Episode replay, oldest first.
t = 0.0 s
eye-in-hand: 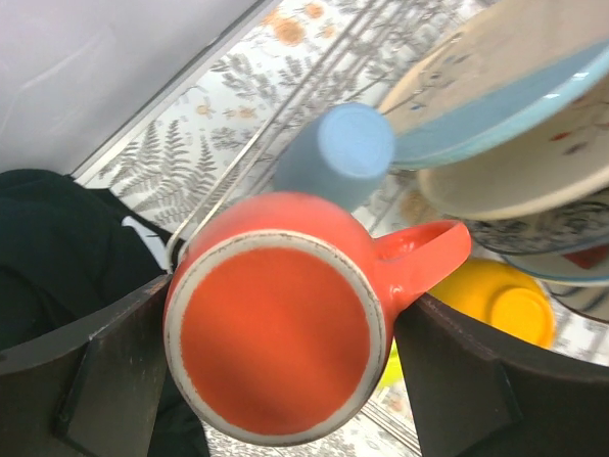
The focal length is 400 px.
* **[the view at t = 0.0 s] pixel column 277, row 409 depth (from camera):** 0.108 metres
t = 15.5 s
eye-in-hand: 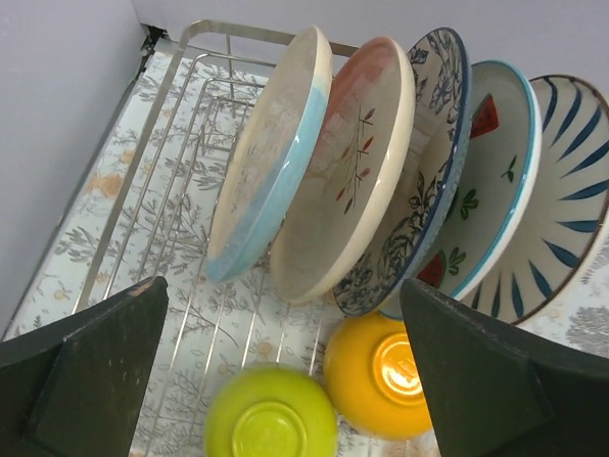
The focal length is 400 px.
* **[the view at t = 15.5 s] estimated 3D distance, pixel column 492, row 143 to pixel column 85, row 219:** 0.382 metres
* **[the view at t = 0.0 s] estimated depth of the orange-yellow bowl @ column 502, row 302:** 0.306 metres
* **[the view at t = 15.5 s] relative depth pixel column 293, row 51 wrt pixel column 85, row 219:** -0.098 metres
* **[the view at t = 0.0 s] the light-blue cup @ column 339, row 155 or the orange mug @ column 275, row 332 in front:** the orange mug
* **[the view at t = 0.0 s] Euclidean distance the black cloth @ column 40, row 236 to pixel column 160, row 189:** 0.136 metres
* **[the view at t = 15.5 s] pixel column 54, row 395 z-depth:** 0.076 metres
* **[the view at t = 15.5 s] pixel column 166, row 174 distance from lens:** 0.432 metres
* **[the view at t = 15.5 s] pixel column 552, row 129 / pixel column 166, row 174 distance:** 0.355 metres
